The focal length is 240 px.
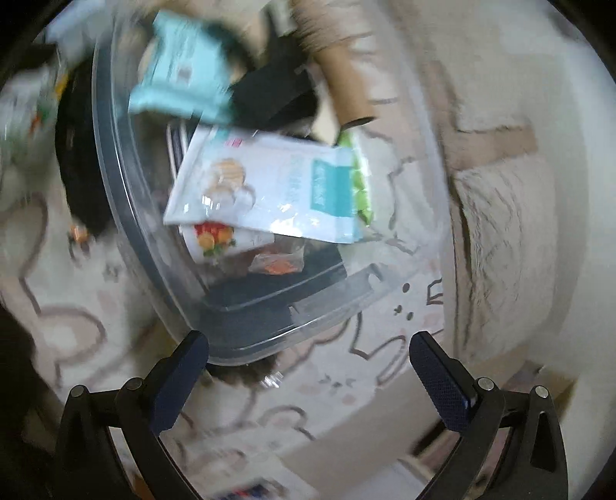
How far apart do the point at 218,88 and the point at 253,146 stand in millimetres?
64

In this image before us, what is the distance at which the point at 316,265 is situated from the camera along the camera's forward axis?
0.765 ft

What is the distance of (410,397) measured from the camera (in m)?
0.635

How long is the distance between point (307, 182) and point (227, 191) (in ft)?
0.214

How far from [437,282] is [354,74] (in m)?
0.521

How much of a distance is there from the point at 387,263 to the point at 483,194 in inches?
18.17

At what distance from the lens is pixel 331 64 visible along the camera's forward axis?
0.588 ft

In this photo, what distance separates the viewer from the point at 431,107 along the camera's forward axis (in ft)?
1.384

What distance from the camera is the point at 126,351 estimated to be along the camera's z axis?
0.874 feet

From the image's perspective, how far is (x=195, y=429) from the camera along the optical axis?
0.339m

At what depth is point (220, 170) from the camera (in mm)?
168

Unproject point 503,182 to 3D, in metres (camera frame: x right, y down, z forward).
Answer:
(0.516, -0.221, 0.451)

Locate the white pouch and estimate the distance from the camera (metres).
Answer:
(269, 185), 0.175 metres

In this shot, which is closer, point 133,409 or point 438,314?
point 133,409

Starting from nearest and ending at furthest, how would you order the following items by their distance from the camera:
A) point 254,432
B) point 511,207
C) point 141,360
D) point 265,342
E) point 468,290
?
point 265,342, point 141,360, point 254,432, point 511,207, point 468,290

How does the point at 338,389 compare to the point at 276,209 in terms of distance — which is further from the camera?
the point at 338,389

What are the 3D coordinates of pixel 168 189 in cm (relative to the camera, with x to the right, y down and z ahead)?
(-13.8, -7.3, 19.3)

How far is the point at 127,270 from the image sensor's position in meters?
0.255
